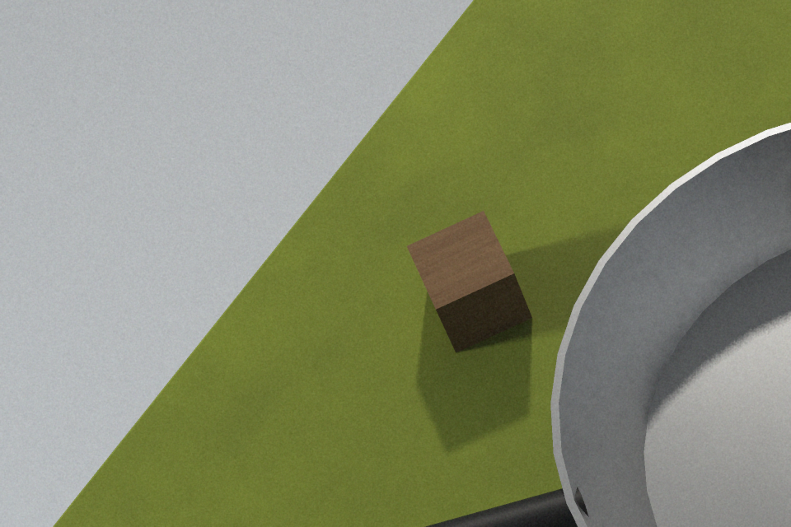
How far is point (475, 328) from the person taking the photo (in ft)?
3.349

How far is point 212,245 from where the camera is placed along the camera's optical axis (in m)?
2.005

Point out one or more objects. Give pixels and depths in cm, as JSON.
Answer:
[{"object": "cube", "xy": [470, 282], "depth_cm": 100.5}]

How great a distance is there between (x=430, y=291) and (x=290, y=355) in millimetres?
74

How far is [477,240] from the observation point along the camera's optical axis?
1014 mm

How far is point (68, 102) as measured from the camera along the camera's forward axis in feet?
6.956

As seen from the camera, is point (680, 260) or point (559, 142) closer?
point (680, 260)

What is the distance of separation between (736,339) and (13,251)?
114.0 cm

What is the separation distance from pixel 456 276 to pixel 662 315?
0.080 m

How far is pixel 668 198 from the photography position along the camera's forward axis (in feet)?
3.245

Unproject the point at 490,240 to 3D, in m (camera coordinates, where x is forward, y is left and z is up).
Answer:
(1.013, -0.037, 0.009)

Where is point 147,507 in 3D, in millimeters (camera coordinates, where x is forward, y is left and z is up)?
(1027, 97, -96)

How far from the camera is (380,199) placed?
1.079 m

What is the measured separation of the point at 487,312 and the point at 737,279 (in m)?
0.097

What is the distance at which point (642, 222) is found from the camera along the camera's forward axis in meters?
0.986

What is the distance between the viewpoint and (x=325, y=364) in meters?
1.042

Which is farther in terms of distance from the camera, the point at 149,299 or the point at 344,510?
the point at 149,299
